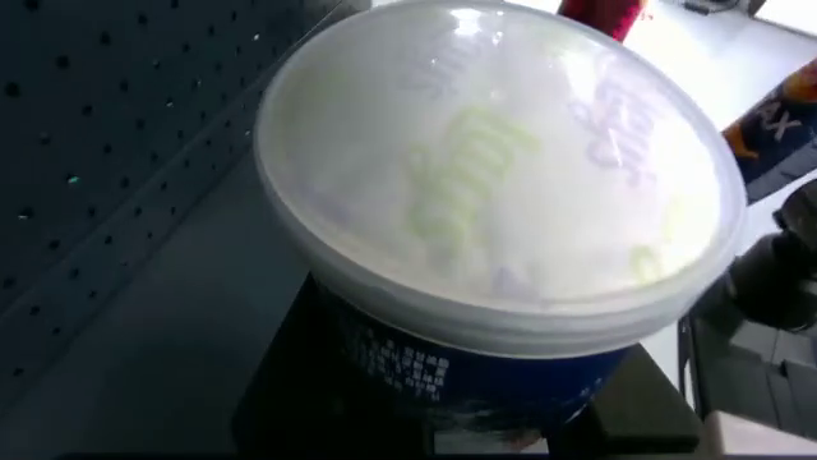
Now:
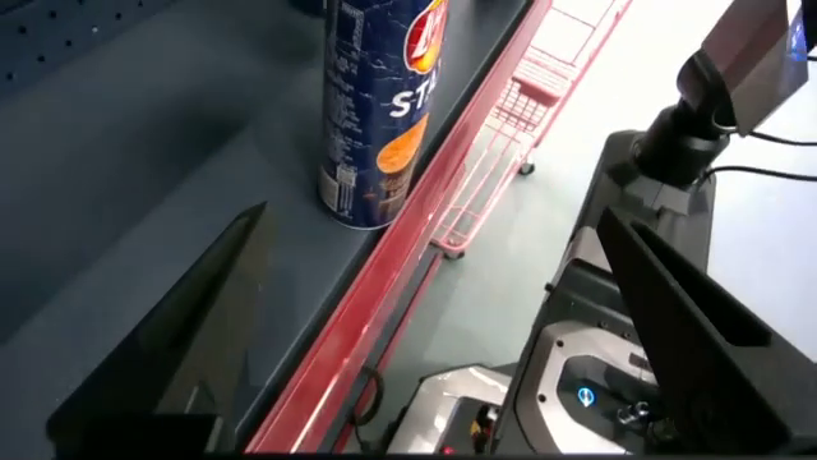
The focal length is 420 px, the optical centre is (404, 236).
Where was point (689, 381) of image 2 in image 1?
on the gripper
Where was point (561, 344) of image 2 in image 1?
out of view
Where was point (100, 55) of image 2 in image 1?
[67, 366]
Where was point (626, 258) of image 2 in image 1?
on the gripper
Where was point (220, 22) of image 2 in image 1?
[233, 258]
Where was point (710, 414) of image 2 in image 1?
on the gripper
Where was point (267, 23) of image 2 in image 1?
[295, 245]
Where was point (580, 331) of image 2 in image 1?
out of view
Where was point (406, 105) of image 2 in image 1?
out of view
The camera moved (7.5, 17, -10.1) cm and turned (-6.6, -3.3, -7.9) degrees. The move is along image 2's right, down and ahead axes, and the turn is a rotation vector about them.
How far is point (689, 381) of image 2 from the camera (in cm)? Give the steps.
Same point in image 1: it moves with the camera, so can't triangulate
Depth ≈ 8.7 cm
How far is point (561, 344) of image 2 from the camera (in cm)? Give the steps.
Same point in image 1: out of view, so can't triangulate
Depth ≈ 41.6 cm
